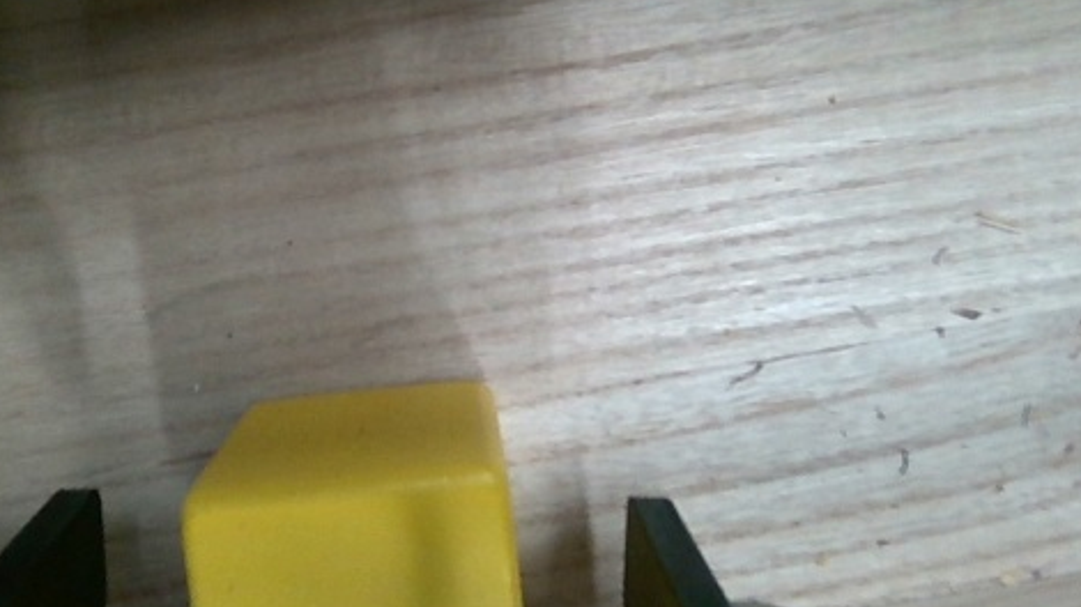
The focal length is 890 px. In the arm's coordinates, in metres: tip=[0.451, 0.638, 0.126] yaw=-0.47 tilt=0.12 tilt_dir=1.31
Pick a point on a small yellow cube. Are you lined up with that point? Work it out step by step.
Small yellow cube: pixel (355, 587)
Going straight down, the gripper lands at: (372, 518)
Offset right in the picture ≈ 0.000 m
Offset up in the picture ≈ 0.002 m
Picture right, in the arm's axes = (cos(yaw), sin(yaw)) = (cos(-0.47), sin(-0.47)) = (0.892, -0.453)
Picture up, in the arm's axes = (-sin(yaw), cos(yaw)) = (0.453, 0.892)
Move = offset right · picture right + offset up · picture up = 0.000 · (0.892, -0.453) + 0.002 · (0.453, 0.892) = (0.001, 0.002) m
Goal = tip + move = (0.451, 0.638) + (0.001, 0.002) = (0.452, 0.640) m
Length of the move = √(0.001² + 0.002²) = 0.002 m
Lined up (within 0.02 m)? 0.002 < 0.02, so yes
